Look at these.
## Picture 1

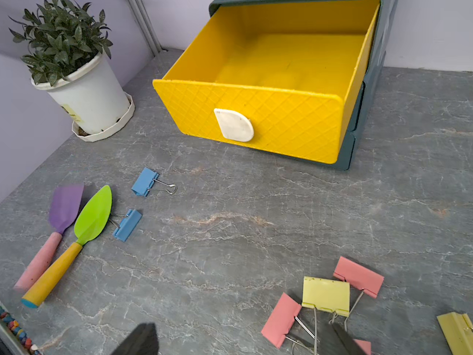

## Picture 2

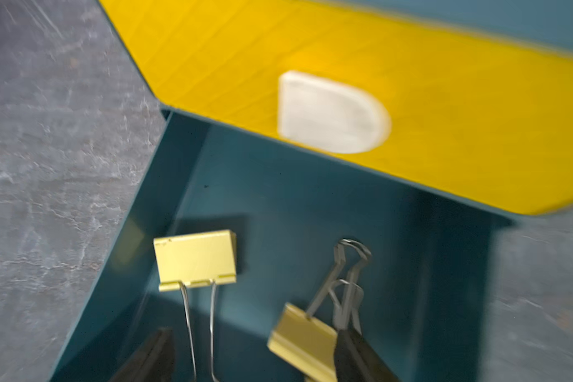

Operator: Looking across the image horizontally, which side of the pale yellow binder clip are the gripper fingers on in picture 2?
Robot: right
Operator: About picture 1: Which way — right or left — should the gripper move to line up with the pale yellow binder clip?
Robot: right
